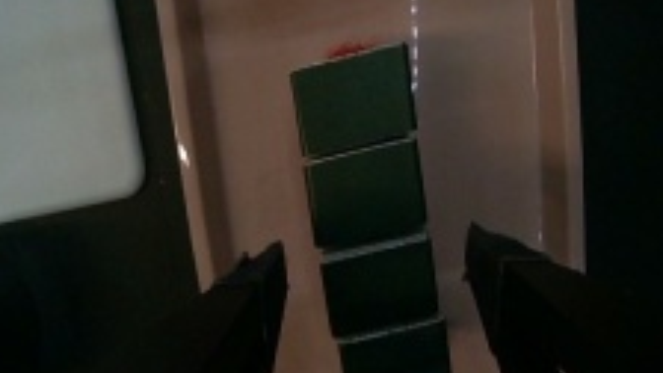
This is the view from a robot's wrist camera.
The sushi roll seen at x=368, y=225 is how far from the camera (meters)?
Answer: The camera is 0.147 meters from the sushi roll seen at x=368, y=225.
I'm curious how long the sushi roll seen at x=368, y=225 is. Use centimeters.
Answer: 3.5 centimeters, roughly.
